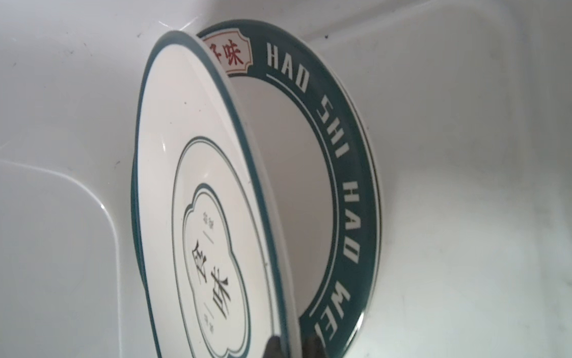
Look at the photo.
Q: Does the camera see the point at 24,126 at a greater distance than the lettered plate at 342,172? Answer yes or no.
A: yes
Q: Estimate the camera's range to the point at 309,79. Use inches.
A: Approximately 5.6 inches.
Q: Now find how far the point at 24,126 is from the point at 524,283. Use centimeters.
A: Estimated: 25.4 centimeters.
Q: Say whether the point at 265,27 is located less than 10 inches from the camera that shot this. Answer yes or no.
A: yes
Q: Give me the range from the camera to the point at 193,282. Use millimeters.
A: That's 177 millimeters.
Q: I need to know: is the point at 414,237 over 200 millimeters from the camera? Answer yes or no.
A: no
